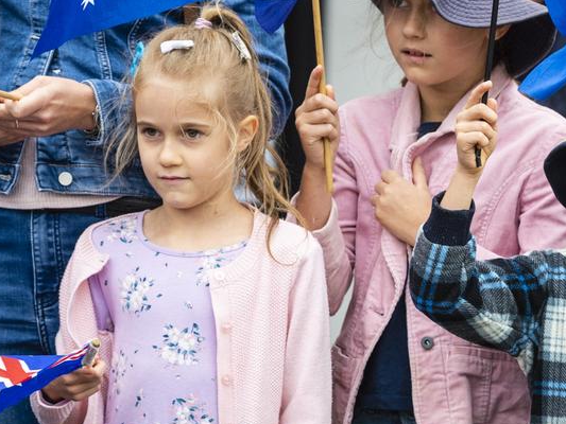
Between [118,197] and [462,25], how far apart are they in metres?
0.76

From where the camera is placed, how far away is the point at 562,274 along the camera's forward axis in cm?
620

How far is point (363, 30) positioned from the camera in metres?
12.3

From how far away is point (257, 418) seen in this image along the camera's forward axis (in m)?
6.13

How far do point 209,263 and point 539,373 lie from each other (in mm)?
632

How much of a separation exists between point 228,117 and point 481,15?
66cm

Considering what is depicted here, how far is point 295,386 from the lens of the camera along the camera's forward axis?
20.5 ft

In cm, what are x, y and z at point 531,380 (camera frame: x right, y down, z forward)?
(45, 31, 623)

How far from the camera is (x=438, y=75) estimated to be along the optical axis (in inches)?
264

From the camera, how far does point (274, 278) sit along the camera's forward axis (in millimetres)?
6232

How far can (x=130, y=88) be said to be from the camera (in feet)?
20.7

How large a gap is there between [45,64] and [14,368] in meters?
0.67

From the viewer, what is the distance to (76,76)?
21.1ft

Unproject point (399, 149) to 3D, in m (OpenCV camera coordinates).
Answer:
(0.23, -0.12, 6.82)

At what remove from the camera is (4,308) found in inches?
250

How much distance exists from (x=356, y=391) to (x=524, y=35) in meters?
0.91

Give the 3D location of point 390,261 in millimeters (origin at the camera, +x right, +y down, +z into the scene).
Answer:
(207, 95, 6606)

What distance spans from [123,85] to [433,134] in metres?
0.69
